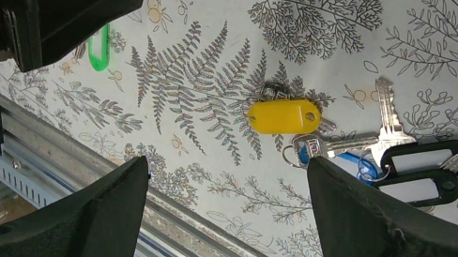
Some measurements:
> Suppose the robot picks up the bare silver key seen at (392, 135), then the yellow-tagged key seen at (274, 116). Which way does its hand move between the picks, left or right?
left
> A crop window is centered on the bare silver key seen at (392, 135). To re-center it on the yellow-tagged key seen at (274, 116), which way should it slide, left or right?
left
